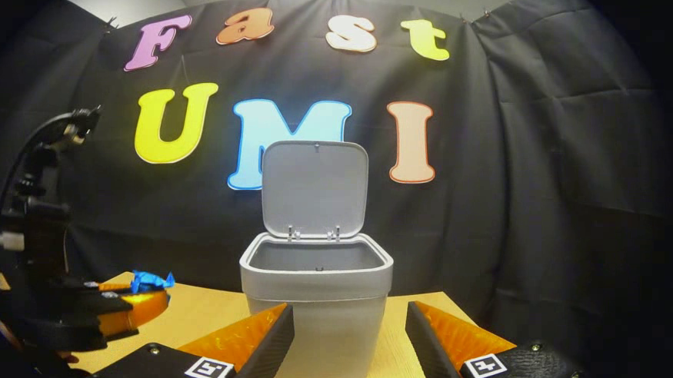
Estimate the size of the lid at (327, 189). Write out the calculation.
Actual size ≈ 19.3 cm
Edge pixels: (261, 189), (366, 189)
Apparent size = 366 − 261 = 105 px
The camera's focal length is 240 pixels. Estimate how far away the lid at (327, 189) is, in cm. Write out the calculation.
Depth = focal length × actual size / apparent size = 240 × 19.3 / 105 = 44.1 cm
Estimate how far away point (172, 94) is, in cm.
54.7
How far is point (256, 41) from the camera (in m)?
0.603
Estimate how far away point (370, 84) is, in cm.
69.3
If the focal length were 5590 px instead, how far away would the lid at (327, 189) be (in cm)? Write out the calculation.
Depth = focal length × actual size / apparent size = 5590 × 19.3 / 105 = 1027.5 cm
